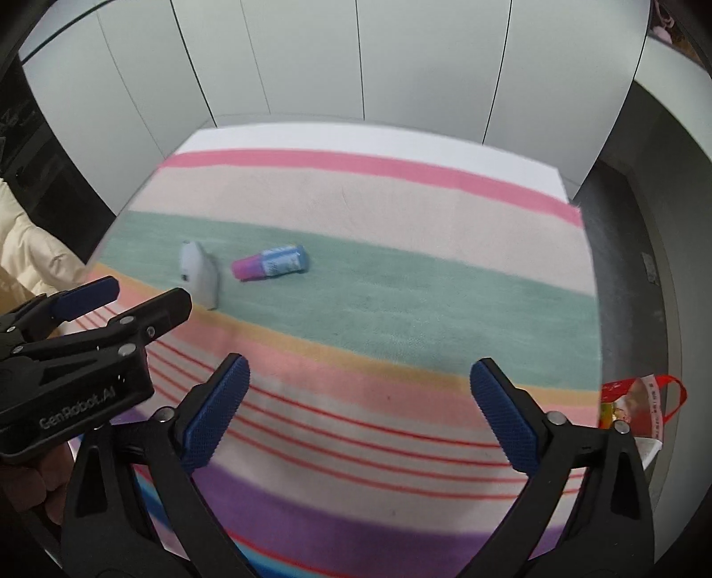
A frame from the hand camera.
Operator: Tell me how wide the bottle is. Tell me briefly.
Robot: The real-world width of the bottle is close to 2.1 cm.
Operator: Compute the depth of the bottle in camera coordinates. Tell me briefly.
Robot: The camera is separated from the bottle by 19.1 cm.
